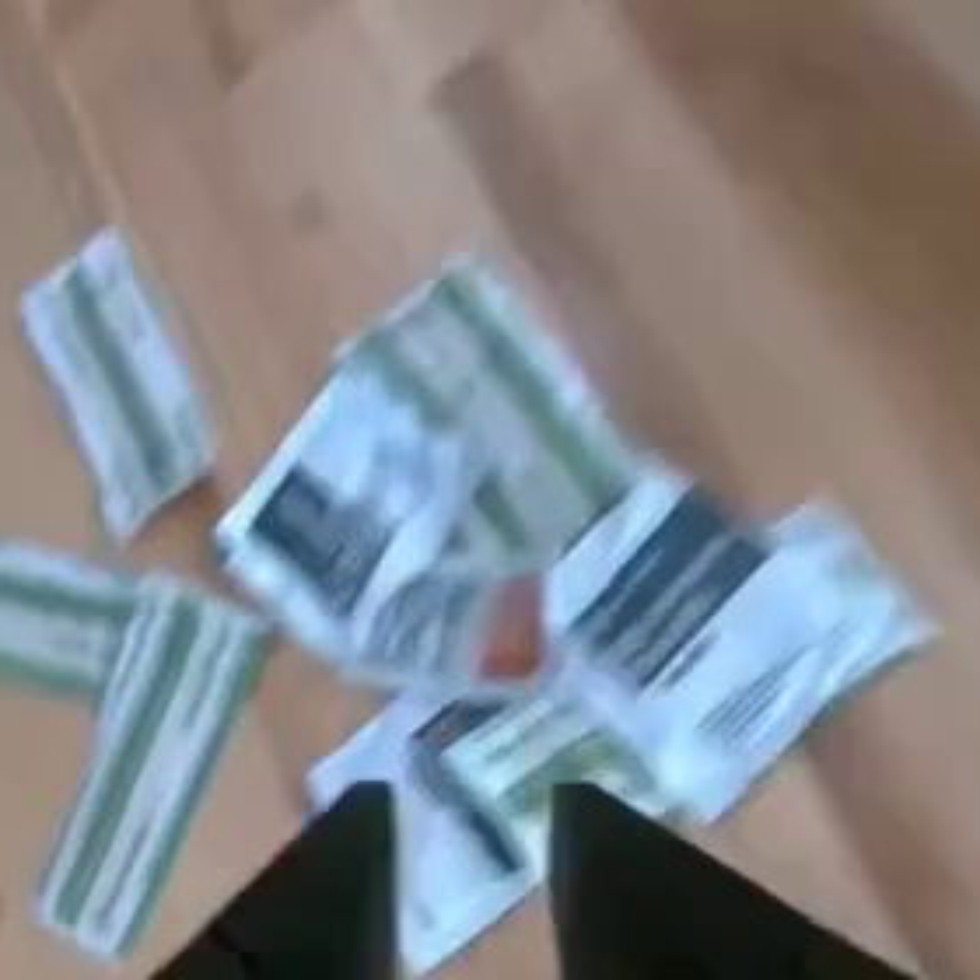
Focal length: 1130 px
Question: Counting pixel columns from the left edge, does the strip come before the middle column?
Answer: yes

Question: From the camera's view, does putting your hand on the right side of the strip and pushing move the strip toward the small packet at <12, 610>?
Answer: yes

